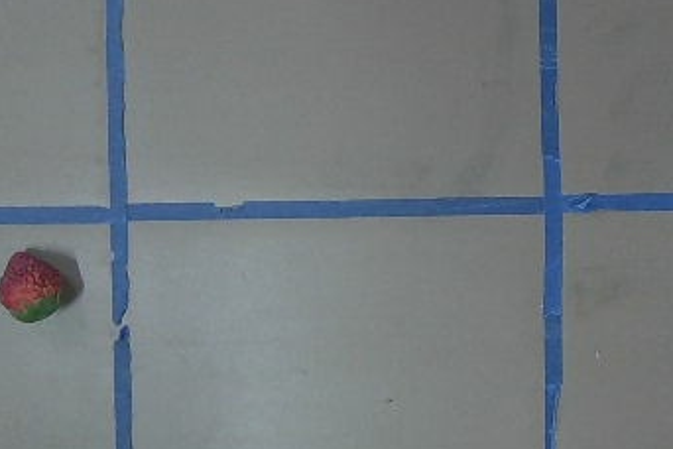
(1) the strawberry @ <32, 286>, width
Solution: Roughly 3.2 centimetres.
